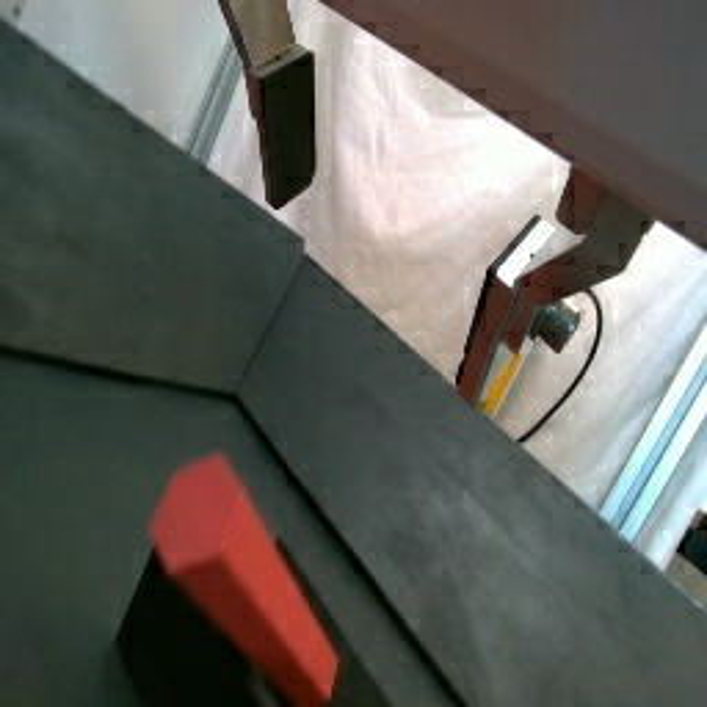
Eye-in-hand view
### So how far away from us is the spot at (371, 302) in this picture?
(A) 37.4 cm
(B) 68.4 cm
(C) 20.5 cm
(B)

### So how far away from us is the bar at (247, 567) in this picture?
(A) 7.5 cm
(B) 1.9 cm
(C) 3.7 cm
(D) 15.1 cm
(D)

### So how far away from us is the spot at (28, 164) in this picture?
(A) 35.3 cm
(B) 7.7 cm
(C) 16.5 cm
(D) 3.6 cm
(A)

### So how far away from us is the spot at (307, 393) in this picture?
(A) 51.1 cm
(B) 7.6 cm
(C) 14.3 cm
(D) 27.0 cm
(A)

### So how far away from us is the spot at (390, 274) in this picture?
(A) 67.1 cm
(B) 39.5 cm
(A)

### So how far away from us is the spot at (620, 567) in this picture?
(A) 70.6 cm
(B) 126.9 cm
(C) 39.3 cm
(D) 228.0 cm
(C)

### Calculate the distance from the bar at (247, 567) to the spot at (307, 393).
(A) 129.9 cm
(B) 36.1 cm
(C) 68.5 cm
(B)

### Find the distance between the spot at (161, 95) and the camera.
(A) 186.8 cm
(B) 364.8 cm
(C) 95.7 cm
(C)

